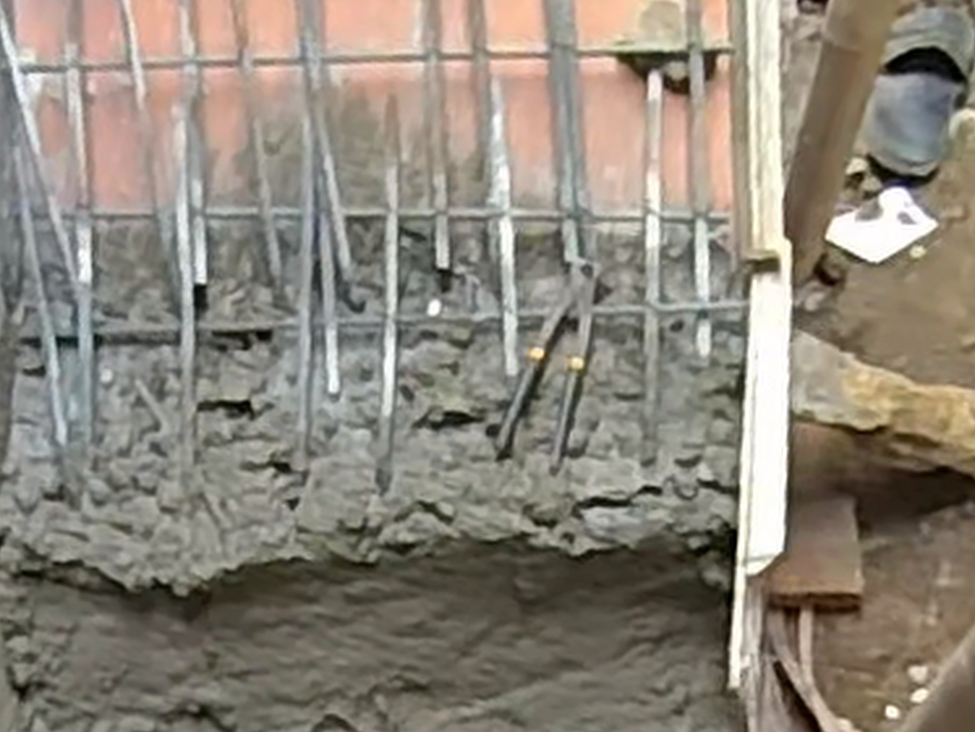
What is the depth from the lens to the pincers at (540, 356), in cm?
145.0
